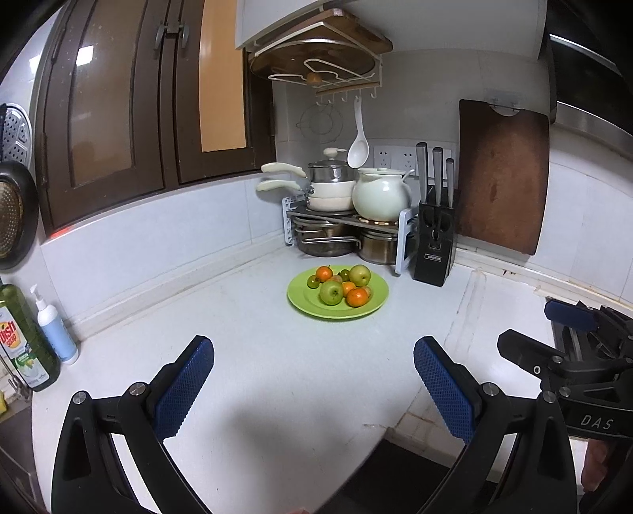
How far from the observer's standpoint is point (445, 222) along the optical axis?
467 millimetres

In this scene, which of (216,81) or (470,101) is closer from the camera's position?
(470,101)

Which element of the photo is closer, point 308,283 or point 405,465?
point 405,465

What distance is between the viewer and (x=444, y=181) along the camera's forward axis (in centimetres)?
52.5

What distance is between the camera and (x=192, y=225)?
0.573 metres

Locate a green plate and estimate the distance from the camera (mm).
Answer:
[312, 304], 500 mm

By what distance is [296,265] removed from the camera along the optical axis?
68.8 centimetres

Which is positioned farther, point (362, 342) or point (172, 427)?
point (362, 342)

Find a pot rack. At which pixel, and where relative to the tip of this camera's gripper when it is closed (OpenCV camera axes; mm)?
[340,221], offset (71, -161, 513)

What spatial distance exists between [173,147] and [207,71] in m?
0.274

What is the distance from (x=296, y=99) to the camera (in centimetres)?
66.3

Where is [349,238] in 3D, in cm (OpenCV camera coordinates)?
(10.3, -8.7, 69.5)

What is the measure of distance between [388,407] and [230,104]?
2.821 ft

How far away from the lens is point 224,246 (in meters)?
0.669

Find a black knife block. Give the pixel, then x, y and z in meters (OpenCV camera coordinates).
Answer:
(435,245), at (0.286, -0.054, 0.524)

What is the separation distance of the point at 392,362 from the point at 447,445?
0.165m

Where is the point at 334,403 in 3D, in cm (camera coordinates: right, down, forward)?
(2.8, 18.3, 29.3)

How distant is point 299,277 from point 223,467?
44.5 centimetres

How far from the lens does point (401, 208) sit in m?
0.555

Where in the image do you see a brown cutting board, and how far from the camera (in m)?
(503, 178), 0.461 m

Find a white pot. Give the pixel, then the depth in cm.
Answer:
(379,193), 54.5 cm

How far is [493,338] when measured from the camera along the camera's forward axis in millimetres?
362
